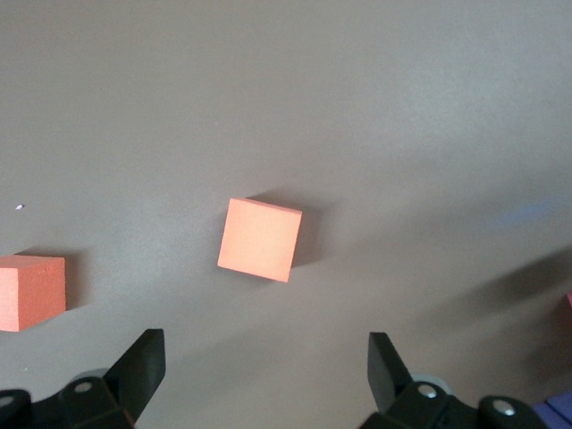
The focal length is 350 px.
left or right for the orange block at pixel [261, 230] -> left
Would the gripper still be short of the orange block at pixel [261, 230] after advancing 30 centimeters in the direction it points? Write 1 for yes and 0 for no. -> 0
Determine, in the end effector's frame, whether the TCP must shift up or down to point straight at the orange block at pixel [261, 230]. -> up
